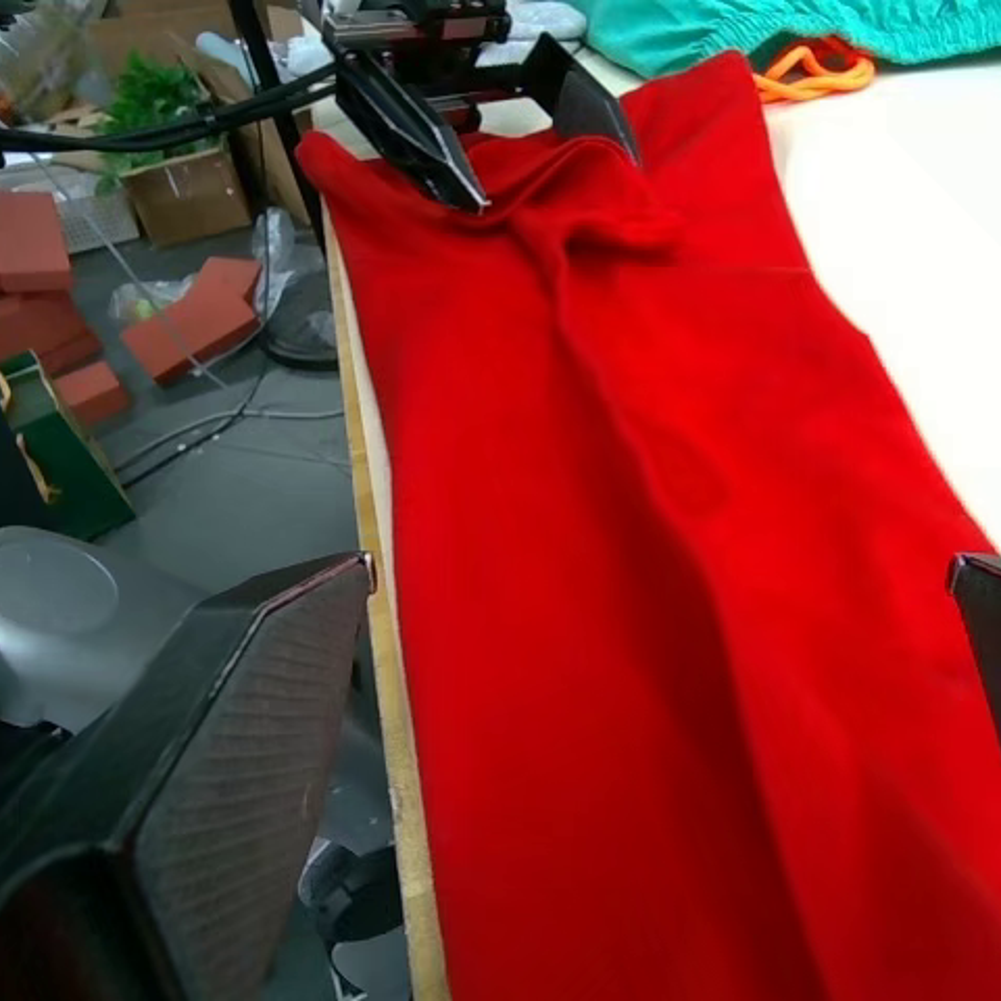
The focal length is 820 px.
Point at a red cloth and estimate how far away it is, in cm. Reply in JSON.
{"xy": [714, 772], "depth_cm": 14.3}
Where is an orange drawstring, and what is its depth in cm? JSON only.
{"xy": [820, 82], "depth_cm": 40.8}
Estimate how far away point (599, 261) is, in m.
0.271
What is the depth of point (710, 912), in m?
0.126
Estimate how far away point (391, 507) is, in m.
0.194
